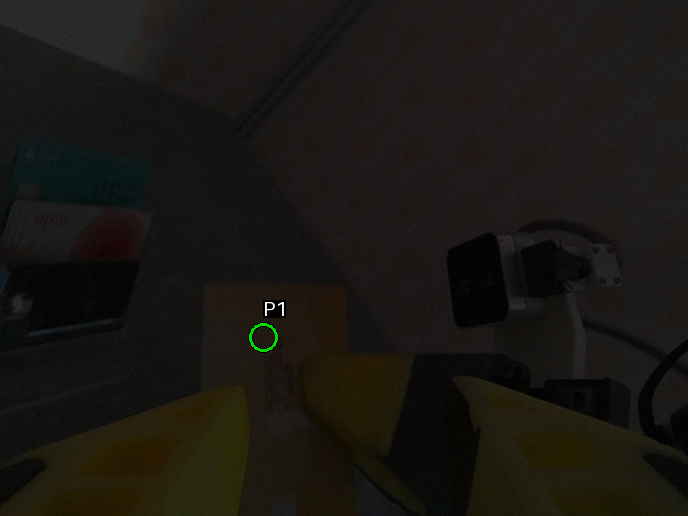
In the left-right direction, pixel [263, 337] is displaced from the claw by 3 cm to the left.
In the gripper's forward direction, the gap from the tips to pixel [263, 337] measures 6 cm.
